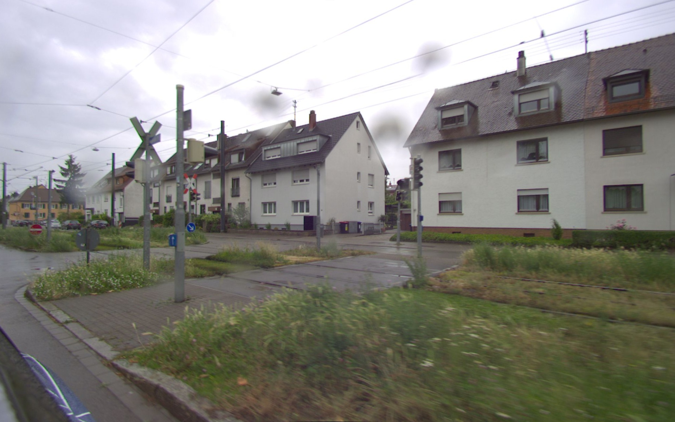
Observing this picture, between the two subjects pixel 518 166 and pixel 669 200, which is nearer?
pixel 669 200

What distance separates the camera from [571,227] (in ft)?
61.1

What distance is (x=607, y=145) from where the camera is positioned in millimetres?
17764

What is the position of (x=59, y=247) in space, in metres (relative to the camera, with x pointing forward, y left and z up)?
(15.71, 12.23, -1.62)

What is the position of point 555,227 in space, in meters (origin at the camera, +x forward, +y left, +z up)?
(19.09, -12.17, -0.95)

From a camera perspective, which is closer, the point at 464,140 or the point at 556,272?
the point at 556,272

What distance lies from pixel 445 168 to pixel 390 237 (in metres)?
6.88

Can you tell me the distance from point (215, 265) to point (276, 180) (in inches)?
939

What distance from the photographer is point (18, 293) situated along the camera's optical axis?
288 inches

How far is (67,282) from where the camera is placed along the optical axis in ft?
22.8

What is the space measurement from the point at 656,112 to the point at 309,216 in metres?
23.5

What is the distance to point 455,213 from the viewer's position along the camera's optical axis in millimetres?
22855

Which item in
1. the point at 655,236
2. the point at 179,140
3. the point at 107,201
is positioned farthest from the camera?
the point at 107,201

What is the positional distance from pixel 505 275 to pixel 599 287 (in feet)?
7.08

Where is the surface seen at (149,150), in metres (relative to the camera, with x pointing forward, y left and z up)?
(9.46, 4.92, 1.56)

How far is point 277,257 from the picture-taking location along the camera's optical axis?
11252mm

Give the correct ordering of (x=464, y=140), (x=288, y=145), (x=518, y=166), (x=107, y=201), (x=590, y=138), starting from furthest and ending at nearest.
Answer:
(x=107, y=201) → (x=288, y=145) → (x=464, y=140) → (x=518, y=166) → (x=590, y=138)

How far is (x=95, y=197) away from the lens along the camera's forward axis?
68.7 m

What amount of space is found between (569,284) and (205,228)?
34676 mm

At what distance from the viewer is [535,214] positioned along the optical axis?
19.7m

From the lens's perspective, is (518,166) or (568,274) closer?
(568,274)

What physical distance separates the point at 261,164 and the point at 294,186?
5679 millimetres

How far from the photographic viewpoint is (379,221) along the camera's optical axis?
36488mm
